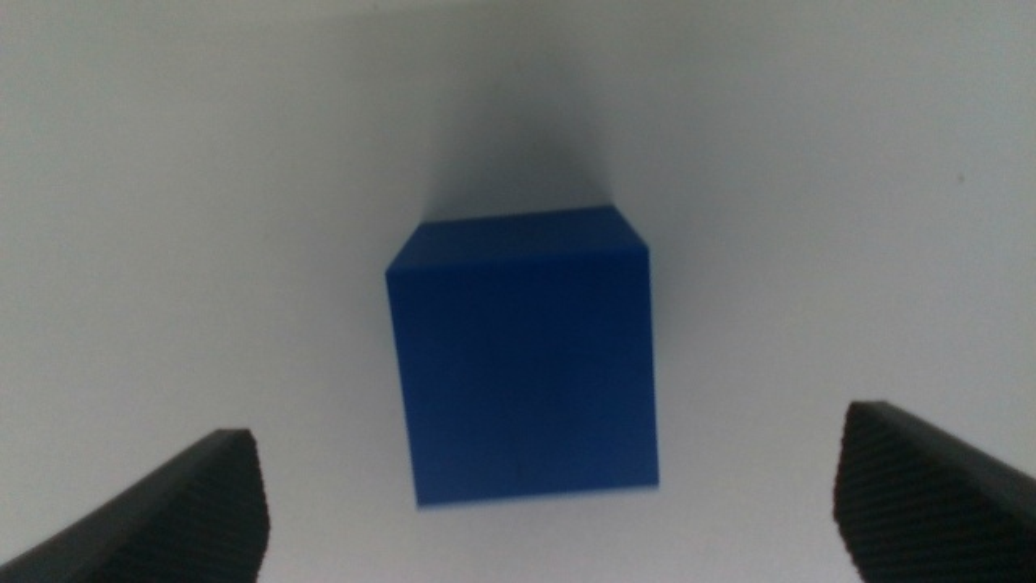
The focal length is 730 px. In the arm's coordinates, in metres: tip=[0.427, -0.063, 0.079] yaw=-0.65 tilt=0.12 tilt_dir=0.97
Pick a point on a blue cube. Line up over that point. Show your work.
Blue cube: at (525, 365)
Spot straight below the gripper: (544, 409)
Gap right in the picture ≈ -0.004 m
Gap up in the picture ≈ 0.008 m
Picture right, in the arm's axes = (cos(yaw), sin(yaw)) = (cos(-0.65), sin(-0.65)) = (0.796, -0.605)
Picture up, in the arm's axes = (-sin(yaw), cos(yaw)) = (0.605, 0.796)
Move = gap right * picture right + gap up * picture up = -0.004 * (0.796, -0.605) + 0.008 * (0.605, 0.796) = (0.002, 0.009) m
New position = tip + move = (0.427, -0.063) + (0.002, 0.009) = (0.429, -0.054) m
Distance to move = sqrt(0.002^2 + 0.009^2) = 0.009 m
Lined up to begin with (within 0.02 m)? 0.009 < 0.02, so yes
